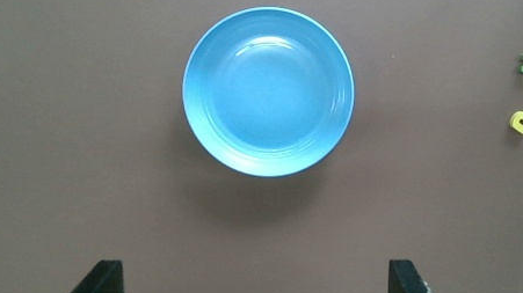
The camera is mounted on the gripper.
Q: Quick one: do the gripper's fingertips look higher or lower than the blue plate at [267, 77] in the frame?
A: Lower.
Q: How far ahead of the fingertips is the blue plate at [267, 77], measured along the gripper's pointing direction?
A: About 37.7 cm.
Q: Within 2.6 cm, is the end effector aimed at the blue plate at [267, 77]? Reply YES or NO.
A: NO.
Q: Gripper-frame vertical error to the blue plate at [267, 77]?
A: Up: 5.7 cm.
